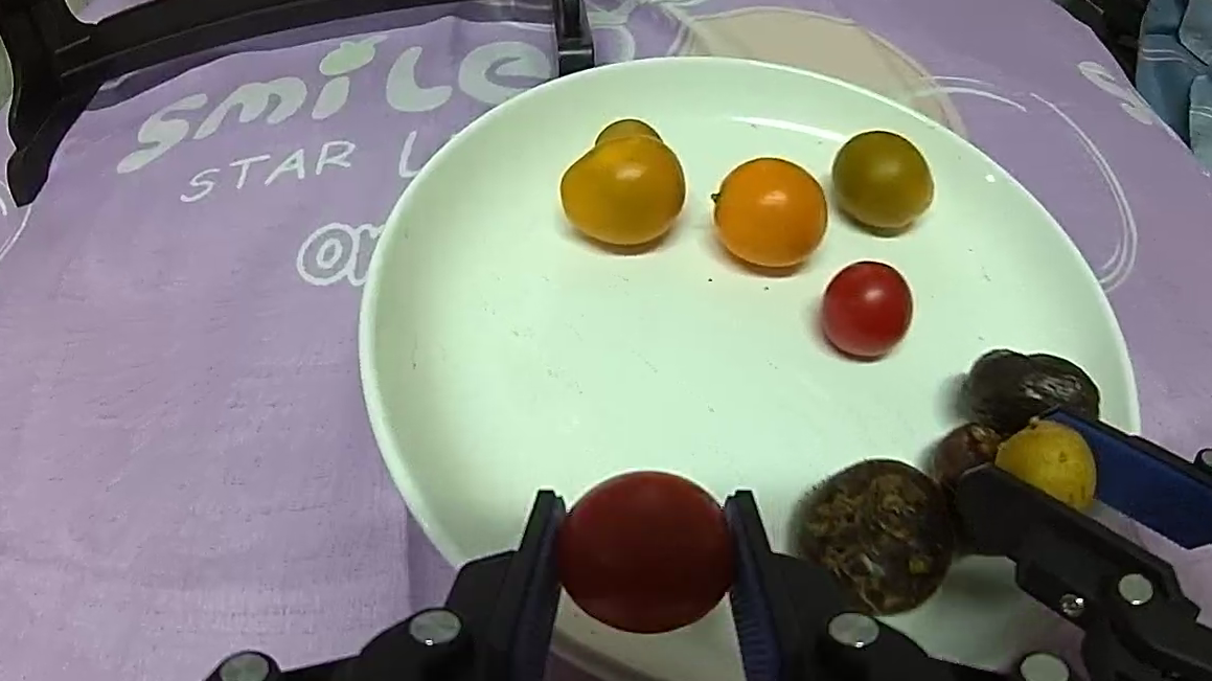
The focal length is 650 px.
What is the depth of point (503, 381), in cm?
18.9
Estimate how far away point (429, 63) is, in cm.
29.0
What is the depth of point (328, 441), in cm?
17.4
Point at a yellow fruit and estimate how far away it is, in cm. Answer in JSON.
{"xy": [1047, 460], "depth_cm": 11.5}
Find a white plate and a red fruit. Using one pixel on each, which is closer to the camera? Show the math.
White plate: pixel (433, 455), depth: about 15.3 cm
Red fruit: pixel (647, 549), depth: about 9.9 cm
Depths: 9.9 < 15.3
Closer: red fruit
